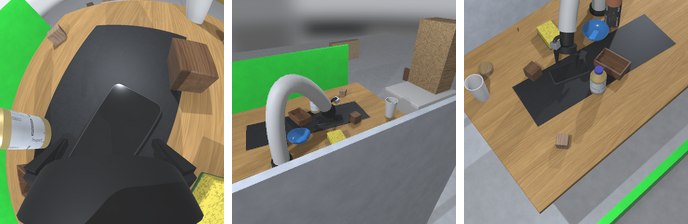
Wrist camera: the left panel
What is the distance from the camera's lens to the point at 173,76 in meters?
0.107

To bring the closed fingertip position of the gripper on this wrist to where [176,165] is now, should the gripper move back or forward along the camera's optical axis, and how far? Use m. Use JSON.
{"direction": "back", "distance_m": 0.044}

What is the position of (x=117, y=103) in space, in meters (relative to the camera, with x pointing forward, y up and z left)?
(0.134, 0.011, -0.006)

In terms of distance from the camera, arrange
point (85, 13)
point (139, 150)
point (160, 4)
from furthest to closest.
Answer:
point (85, 13)
point (160, 4)
point (139, 150)

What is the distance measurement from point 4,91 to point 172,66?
0.578m

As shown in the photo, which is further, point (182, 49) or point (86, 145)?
point (86, 145)

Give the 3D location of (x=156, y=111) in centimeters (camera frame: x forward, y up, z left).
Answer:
(11.9, 0.1, -5.4)

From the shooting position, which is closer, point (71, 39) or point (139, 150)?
point (139, 150)

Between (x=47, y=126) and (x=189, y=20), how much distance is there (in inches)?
15.44

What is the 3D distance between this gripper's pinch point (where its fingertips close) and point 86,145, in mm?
49

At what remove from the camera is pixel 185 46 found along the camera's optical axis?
0.082m

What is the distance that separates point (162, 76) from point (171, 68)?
0.073 feet

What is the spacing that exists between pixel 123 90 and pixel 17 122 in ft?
0.503

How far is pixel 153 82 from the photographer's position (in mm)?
135

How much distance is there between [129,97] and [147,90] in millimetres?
29

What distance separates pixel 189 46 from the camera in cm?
8.0

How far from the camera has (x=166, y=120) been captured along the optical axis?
0.120 meters

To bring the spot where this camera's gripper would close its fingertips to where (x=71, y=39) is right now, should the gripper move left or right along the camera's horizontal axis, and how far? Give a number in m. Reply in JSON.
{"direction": "left", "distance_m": 0.101}

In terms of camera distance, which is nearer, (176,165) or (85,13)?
(176,165)

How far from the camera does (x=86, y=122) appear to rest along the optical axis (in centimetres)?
15.0

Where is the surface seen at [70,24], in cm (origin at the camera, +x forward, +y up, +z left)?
(24.4, 28.8, 13.6)

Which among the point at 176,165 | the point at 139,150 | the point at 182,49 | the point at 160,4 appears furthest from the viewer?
the point at 160,4

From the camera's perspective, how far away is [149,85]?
0.136 meters

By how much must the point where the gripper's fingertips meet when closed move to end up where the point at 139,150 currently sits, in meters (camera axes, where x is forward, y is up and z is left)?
(0.023, -0.017, -0.037)

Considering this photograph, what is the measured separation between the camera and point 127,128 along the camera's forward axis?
12.4cm

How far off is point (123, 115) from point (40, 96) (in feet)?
0.622

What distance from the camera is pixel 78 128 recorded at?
15.2 centimetres
